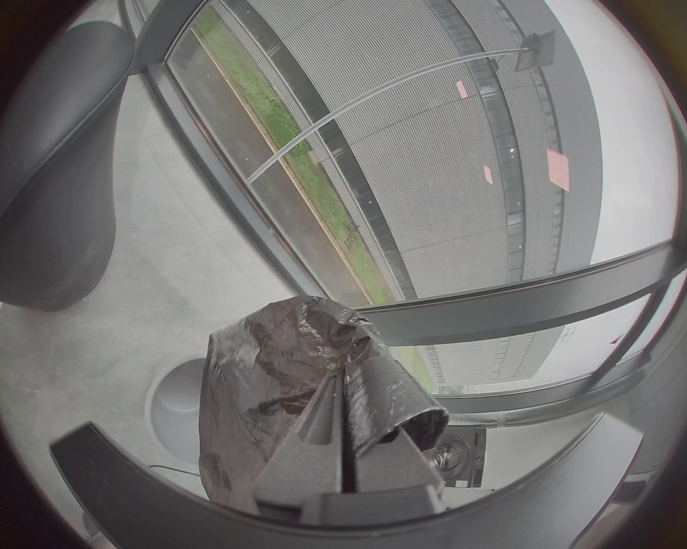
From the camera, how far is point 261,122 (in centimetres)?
40.8

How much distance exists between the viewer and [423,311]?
690 mm

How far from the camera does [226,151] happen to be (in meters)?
0.485

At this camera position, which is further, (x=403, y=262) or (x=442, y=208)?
(x=403, y=262)

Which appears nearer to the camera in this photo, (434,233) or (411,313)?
(434,233)

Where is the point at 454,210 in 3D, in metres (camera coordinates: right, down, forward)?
(0.308, -0.180, 0.458)

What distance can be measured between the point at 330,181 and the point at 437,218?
0.327 metres

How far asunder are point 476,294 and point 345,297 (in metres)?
0.548

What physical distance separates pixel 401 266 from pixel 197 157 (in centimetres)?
78.5

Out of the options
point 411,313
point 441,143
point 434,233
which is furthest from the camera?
point 411,313

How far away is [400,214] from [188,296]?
2.116ft

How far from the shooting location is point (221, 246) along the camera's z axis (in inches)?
20.51

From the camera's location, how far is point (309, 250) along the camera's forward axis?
70.5 cm

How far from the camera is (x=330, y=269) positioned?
29.40 inches

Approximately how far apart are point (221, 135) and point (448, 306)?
3.283 feet

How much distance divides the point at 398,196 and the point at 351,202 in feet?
0.451

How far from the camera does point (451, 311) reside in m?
0.623

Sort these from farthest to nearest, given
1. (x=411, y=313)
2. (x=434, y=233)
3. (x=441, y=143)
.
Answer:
1. (x=411, y=313)
2. (x=434, y=233)
3. (x=441, y=143)

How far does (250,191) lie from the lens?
58.5cm

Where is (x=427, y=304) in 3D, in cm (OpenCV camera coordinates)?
(33.2, 11.8, 70.3)

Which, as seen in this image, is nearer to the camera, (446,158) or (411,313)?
(446,158)

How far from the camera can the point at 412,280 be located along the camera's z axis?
0.668 m

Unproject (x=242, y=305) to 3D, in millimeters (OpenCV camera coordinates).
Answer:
(-327, 99, 554)
